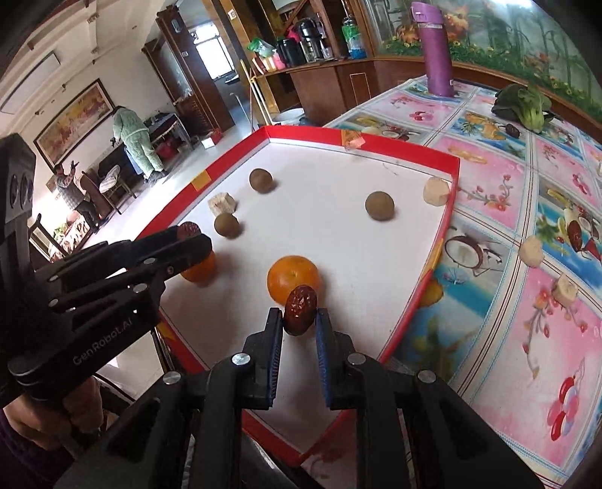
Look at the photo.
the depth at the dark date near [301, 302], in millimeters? Its depth is about 117 millimeters.
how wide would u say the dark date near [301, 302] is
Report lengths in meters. 0.017 meters
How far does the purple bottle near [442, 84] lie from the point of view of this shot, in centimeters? Depth: 31.6 centimeters.
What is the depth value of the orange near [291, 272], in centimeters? 13.6 centimeters or so.
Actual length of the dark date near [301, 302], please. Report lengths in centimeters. Around 2.7 centimeters long.
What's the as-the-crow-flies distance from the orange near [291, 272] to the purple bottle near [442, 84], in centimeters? I'd say 51.2 centimeters.
